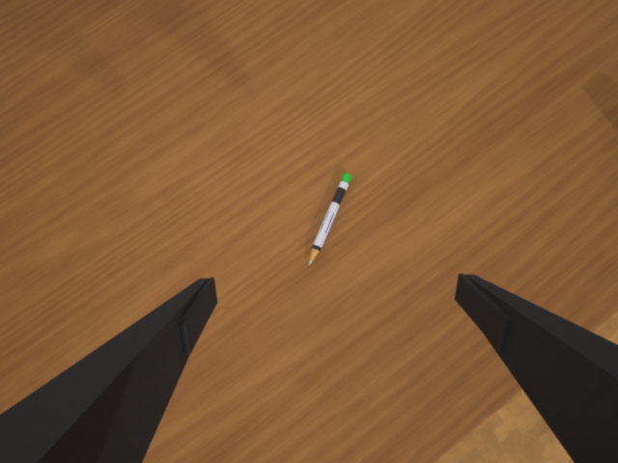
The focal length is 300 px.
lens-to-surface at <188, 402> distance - 23.5 centimeters.
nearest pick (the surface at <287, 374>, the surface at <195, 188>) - The surface at <287, 374>.
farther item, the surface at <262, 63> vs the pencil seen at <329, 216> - The surface at <262, 63>.
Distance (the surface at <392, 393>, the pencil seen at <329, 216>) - 14.4 centimeters.
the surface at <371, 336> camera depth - 23.5 centimeters.
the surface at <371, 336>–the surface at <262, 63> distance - 27.8 centimeters.
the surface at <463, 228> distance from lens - 24.8 centimeters.
